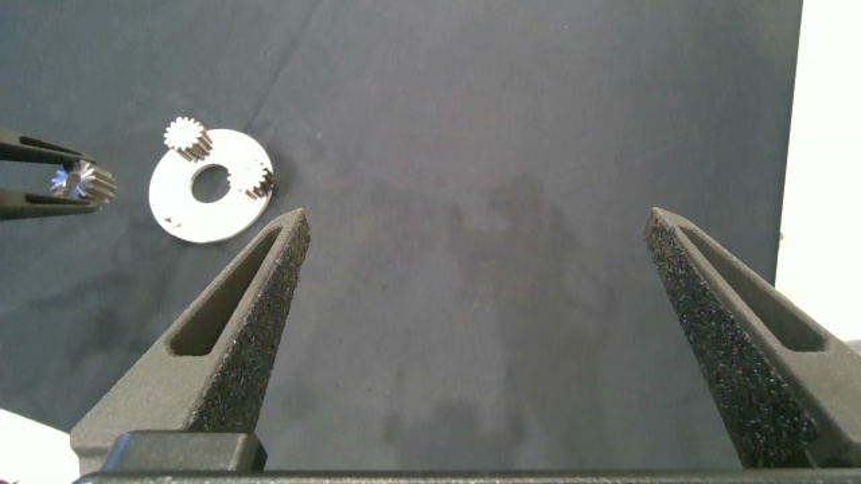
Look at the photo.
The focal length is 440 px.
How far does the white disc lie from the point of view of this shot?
0.482 m.

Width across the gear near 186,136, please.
0.050 m.

